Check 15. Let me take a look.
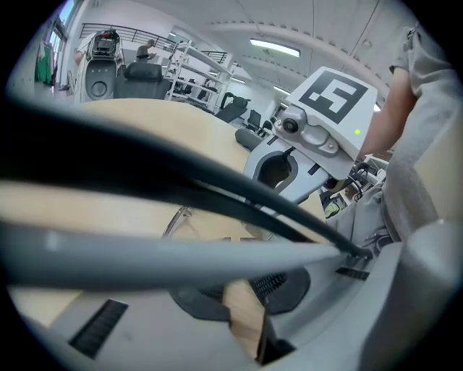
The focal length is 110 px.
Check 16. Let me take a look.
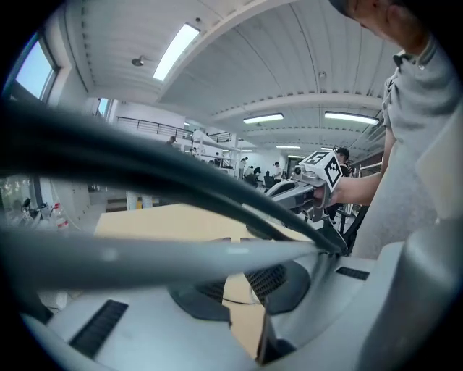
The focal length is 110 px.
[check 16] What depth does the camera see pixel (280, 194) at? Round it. 9 in
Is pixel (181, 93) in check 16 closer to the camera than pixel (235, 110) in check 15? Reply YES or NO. NO
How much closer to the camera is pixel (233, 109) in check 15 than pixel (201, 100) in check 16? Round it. 45 in
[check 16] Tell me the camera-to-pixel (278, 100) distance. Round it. 82 in
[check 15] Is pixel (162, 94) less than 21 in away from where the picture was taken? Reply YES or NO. NO
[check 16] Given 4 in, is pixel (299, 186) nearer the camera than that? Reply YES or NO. NO
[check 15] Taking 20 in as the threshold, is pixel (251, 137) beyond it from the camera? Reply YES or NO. NO
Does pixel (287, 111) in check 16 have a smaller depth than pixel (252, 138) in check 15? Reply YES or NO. NO
